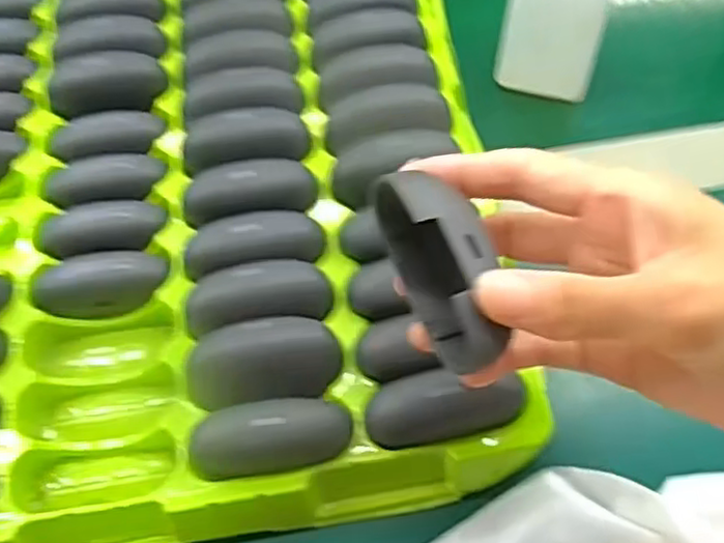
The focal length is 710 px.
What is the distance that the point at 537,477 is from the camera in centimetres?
31.1

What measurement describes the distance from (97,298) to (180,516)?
4.48 inches

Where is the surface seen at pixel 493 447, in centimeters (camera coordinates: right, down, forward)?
(5.6, 7.5, 30.1)

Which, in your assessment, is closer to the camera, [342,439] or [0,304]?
[342,439]

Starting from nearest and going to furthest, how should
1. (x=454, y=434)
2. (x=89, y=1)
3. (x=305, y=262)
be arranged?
(x=454, y=434), (x=305, y=262), (x=89, y=1)

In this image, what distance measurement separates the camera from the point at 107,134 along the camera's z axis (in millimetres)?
395

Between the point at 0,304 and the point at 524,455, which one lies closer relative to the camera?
the point at 524,455

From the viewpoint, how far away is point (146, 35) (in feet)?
1.388

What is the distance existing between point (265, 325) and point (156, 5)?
0.236 meters

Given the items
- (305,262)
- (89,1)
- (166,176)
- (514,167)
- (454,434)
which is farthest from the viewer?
(89,1)

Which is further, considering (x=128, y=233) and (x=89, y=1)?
(x=89, y=1)

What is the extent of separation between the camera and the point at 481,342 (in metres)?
0.217

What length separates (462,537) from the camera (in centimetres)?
30.3

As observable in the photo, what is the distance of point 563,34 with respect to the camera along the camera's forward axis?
1.267 ft

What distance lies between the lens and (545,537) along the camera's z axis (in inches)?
11.54

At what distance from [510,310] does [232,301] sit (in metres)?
0.154

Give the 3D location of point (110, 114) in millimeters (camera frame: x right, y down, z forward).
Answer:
(-140, -87, 405)

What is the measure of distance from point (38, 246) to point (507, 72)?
10.76 inches

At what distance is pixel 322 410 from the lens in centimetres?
29.8

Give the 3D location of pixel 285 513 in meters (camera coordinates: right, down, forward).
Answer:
(-0.032, 0.102, 0.304)

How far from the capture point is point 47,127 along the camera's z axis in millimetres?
404

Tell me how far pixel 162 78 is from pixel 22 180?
94 mm

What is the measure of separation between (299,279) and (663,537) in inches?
7.35
